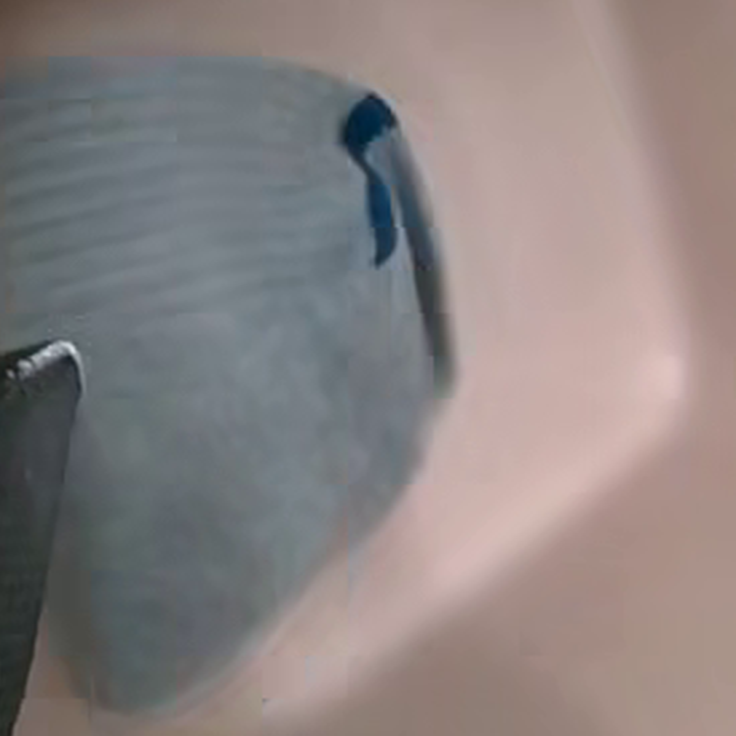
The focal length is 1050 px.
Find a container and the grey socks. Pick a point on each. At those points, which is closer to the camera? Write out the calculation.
Container: at (646, 135), depth ~ 26.9 cm
Grey socks: at (207, 349), depth ~ 17.9 cm
Comparison: 17.9 < 26.9
Closer to the camera: grey socks
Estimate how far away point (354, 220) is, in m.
0.205
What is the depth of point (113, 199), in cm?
16.9
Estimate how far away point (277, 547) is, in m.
0.196
